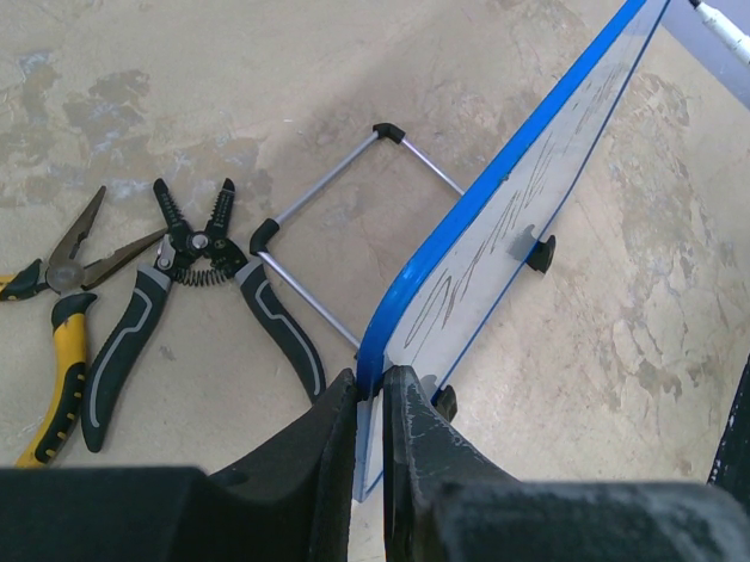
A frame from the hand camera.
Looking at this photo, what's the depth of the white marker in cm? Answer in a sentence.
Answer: Looking through the camera, the white marker is about 25.6 centimetres away.
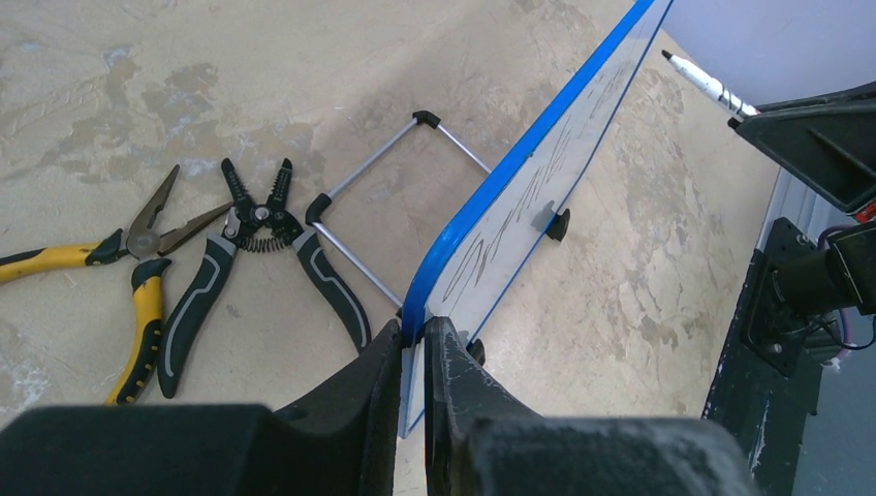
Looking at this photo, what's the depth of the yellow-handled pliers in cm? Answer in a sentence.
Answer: Looking through the camera, the yellow-handled pliers is about 27.9 centimetres away.
